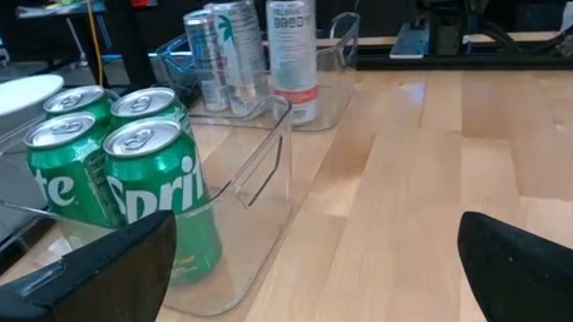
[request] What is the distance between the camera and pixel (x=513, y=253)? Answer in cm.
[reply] 8.5 centimeters, roughly.
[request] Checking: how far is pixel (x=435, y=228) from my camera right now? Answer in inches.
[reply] 13.8 inches or so.
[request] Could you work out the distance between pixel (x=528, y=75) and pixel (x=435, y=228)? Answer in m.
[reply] They're about 0.356 meters apart.
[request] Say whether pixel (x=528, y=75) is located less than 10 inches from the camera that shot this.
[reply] No.
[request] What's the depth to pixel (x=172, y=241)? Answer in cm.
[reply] 10.6 centimeters from the camera.
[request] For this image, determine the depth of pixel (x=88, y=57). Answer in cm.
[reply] It's roughly 334.6 centimeters from the lens.
